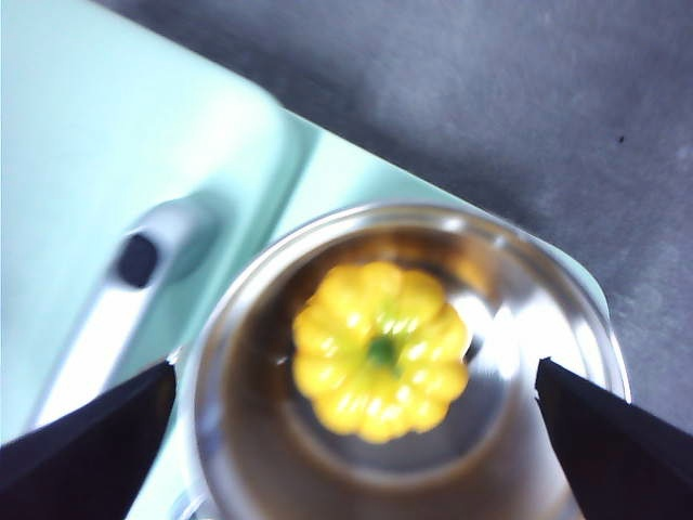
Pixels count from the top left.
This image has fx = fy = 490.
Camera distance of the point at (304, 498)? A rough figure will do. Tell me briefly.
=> I'd say 214 mm.
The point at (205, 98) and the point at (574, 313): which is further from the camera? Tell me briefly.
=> The point at (205, 98) is the farther one.
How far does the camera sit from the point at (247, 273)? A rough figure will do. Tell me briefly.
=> 163 mm, roughly.
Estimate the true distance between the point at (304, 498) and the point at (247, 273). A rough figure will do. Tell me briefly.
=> approx 113 mm
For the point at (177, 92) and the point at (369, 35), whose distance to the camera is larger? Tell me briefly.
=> The more distant is the point at (369, 35).
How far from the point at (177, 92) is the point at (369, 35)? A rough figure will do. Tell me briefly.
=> ~138 mm
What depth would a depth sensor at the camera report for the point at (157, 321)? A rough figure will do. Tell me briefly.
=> The camera is 219 mm from the point at (157, 321).
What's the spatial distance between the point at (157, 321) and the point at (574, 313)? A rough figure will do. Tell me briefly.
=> Straight line: 171 mm.
